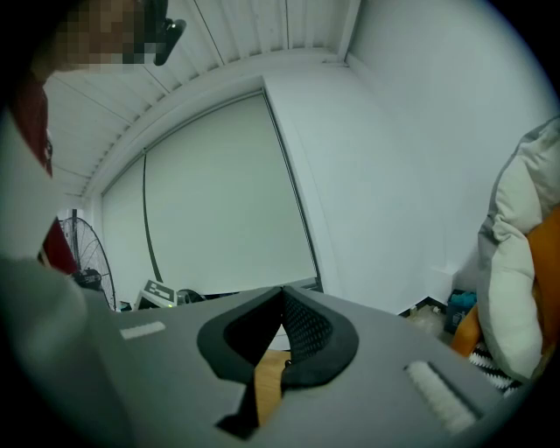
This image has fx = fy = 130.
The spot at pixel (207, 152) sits 44 inches from the camera.
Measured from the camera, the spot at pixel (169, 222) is 44 inches away.
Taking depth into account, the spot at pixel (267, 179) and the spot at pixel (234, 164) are 14 inches apart.
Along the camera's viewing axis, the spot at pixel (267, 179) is 41 inches out.
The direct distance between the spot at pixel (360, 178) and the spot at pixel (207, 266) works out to 56 inches.
